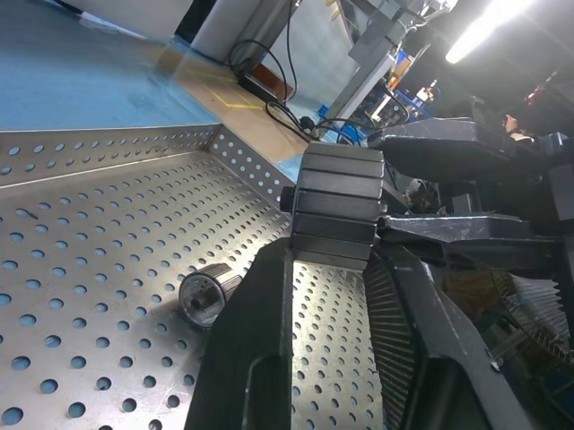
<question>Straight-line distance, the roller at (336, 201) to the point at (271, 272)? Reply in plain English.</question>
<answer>Straight-line distance, the roller at (336, 201) to the point at (271, 272): 28 mm.</answer>
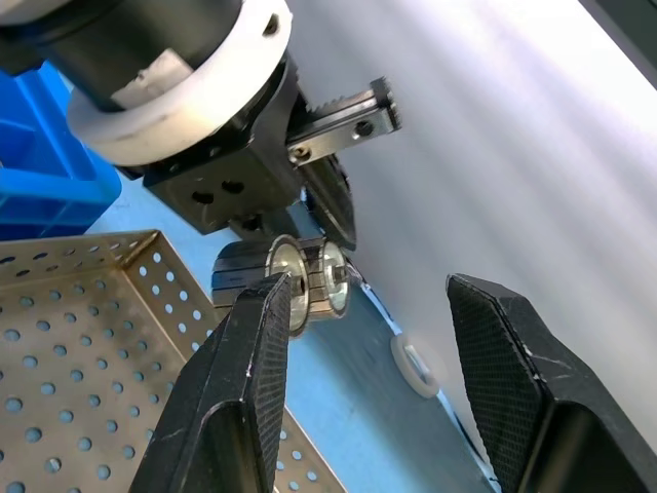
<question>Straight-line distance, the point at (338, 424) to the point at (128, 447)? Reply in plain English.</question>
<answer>Straight-line distance, the point at (338, 424) to the point at (128, 447): 193 mm.</answer>
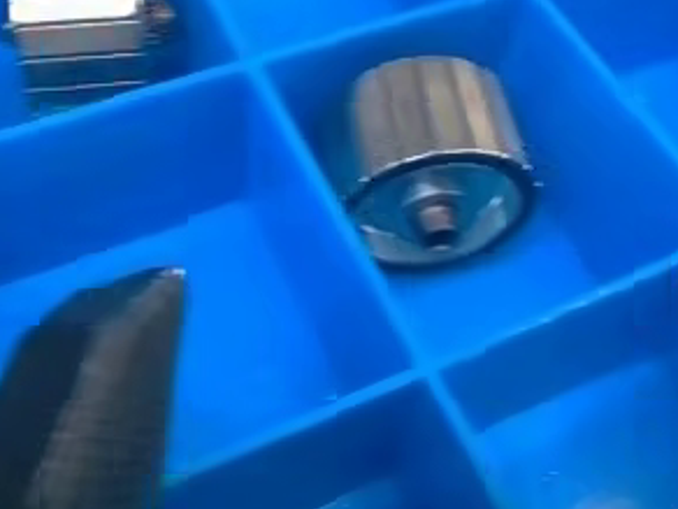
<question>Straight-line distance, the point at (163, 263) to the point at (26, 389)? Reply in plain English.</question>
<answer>Straight-line distance, the point at (163, 263) to the point at (26, 389): 79 mm.</answer>
